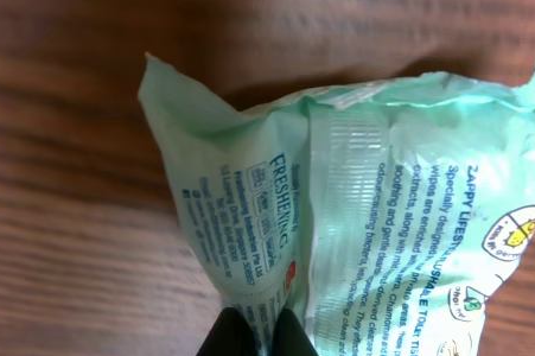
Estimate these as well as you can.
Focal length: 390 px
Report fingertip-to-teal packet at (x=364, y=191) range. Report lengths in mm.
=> 44
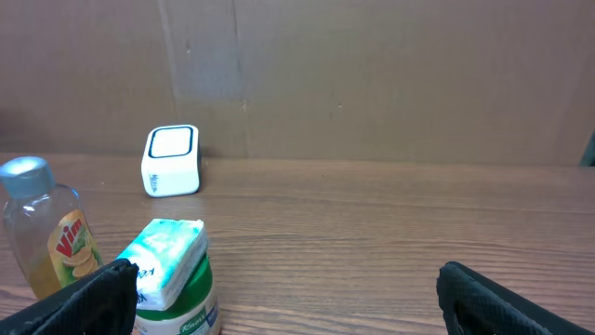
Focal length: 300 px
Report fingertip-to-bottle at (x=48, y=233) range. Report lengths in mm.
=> 262
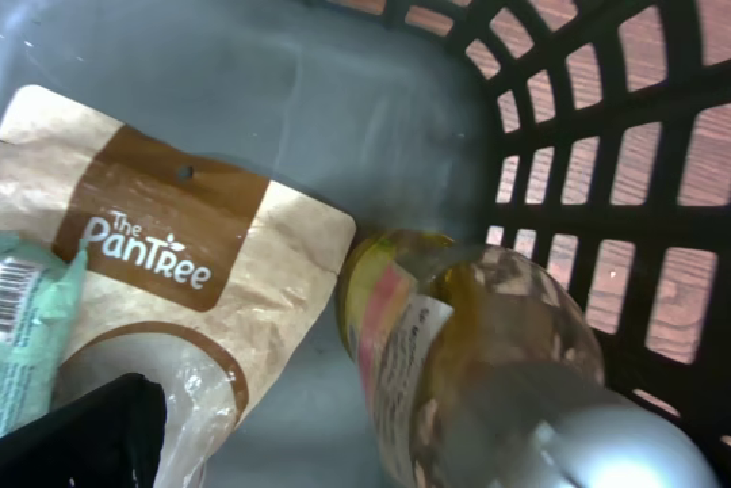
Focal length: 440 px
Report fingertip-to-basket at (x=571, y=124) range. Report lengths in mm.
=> 116
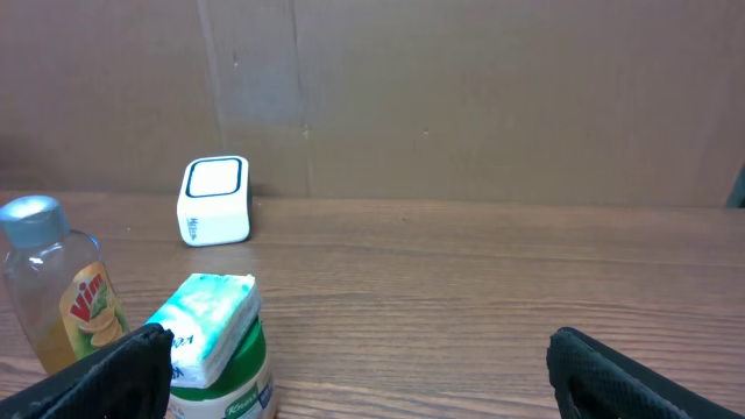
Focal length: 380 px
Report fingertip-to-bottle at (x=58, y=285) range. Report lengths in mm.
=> 261
